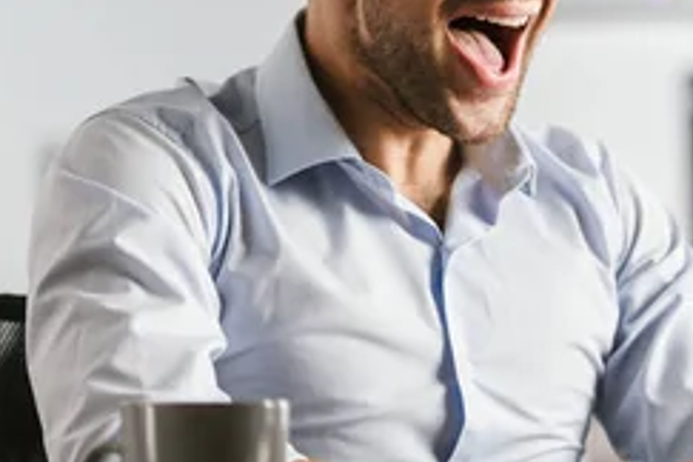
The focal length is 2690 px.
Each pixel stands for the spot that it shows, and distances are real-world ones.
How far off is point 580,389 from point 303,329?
0.89 feet

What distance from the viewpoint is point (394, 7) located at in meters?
2.16

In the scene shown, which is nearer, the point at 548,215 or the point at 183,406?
the point at 183,406

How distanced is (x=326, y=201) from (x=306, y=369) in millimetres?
148

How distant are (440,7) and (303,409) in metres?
0.34

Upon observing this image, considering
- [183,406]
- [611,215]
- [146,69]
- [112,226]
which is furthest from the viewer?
[146,69]

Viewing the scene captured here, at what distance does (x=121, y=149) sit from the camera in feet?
6.57

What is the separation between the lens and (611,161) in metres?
2.38

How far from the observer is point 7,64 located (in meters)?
13.8

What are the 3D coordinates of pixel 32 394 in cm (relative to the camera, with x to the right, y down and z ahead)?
(-24, 13, 210)

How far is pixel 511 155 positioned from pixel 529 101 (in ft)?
38.3

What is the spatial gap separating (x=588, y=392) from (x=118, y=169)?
47 centimetres

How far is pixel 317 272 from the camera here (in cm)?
207

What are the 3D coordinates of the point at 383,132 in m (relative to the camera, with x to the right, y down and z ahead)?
(0.03, -0.08, 2.22)

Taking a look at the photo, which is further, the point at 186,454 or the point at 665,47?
the point at 665,47

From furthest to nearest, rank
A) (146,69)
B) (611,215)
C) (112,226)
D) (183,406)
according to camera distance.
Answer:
(146,69), (611,215), (112,226), (183,406)

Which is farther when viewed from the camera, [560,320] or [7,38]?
[7,38]

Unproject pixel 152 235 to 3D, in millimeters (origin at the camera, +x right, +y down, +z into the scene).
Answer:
(-137, 3, 1930)

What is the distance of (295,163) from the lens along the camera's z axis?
2.11 meters

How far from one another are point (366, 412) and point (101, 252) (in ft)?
0.92

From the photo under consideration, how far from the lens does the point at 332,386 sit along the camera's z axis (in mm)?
2058

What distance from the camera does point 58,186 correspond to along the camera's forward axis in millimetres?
1969

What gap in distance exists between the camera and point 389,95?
7.21ft
